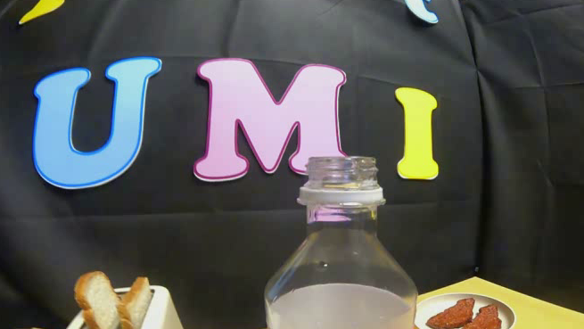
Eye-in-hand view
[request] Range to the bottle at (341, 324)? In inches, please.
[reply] 3.2 inches
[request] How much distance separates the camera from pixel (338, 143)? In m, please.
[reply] 0.674 metres
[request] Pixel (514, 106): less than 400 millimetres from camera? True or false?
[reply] false
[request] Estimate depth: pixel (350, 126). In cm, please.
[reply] 69.3 centimetres
